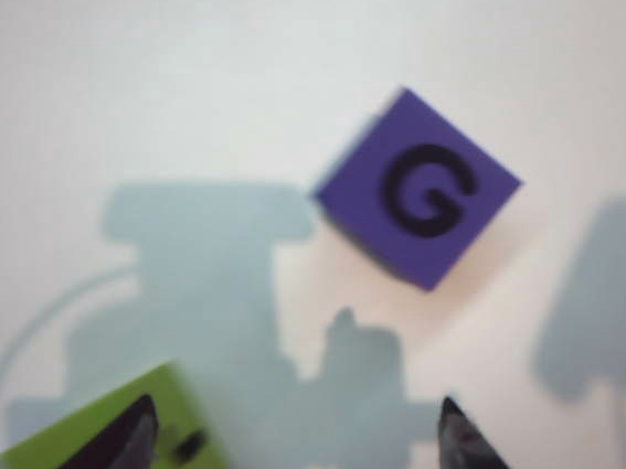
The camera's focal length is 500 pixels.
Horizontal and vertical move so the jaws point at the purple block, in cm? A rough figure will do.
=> right by 3 cm, then up by 1 cm
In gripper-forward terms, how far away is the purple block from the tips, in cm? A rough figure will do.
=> ~7 cm
